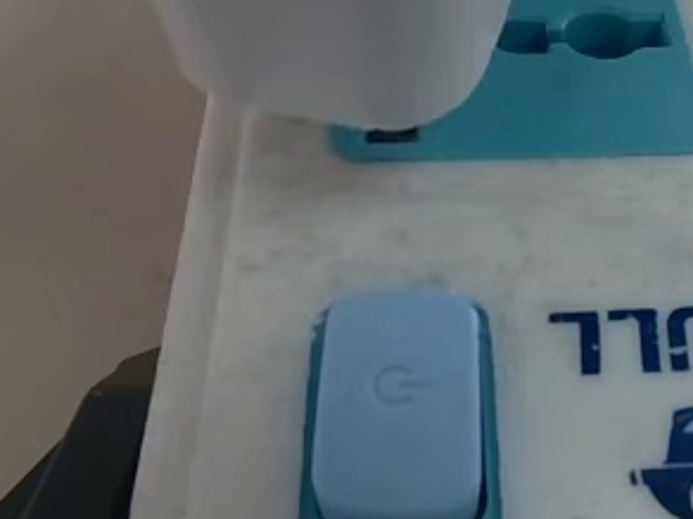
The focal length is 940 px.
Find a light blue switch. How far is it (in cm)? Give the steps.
Pixel: (395, 465)
Edge pixels: (314, 417), (482, 417)
Size in pixels = 482 - 314 = 168 px
Actual size ≈ 1.1 cm
Depth = focal length * actual size / size in pixels = 940 * 1.1 / 168 = 6.2 cm
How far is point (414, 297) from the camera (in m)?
0.068
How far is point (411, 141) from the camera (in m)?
0.081
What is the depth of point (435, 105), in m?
0.073
